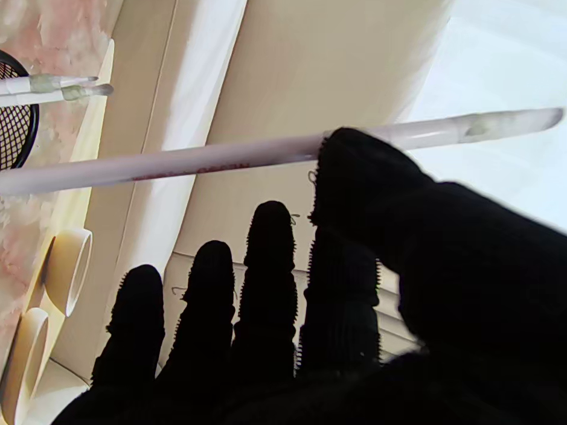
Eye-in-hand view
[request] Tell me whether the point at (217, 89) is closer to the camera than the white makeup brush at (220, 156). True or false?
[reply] false
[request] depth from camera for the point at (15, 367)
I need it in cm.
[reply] Along the camera's viewing axis, the point at (15, 367) is 48.0cm out.
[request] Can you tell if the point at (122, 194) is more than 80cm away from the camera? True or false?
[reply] false
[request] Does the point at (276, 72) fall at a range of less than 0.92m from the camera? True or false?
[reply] true
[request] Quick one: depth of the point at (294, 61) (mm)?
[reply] The point at (294, 61) is at a depth of 383mm.
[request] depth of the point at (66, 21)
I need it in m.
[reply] The point at (66, 21) lies at roughly 0.311m from the camera.
